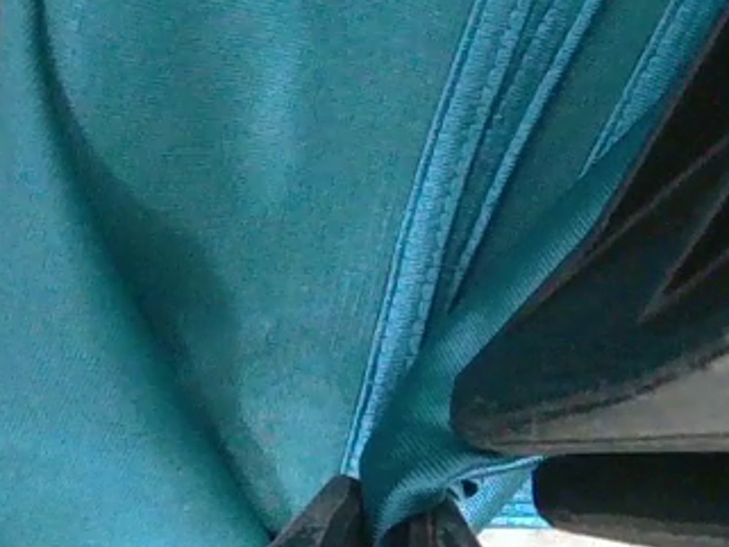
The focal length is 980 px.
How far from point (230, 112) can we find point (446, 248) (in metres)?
0.039

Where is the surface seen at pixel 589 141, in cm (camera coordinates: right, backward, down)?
(3.6, -15.8, -2.1)

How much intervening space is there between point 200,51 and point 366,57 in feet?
0.078

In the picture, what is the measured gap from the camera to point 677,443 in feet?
0.304

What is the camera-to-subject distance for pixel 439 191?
0.511ft

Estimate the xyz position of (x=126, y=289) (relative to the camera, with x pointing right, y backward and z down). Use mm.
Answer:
(-36, -152, 3)

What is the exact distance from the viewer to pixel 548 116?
0.510ft

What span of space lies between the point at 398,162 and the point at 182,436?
0.182 ft

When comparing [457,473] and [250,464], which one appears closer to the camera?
[457,473]

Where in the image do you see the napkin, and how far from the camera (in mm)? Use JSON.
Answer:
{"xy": [194, 241], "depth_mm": 154}

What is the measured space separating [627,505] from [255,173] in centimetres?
7.4

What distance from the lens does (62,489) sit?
0.515 feet

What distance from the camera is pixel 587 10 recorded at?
0.149 metres

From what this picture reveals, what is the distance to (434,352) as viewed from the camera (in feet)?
0.519

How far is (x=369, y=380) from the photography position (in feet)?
0.531

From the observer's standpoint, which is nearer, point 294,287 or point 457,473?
point 457,473

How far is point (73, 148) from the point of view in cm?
14.4
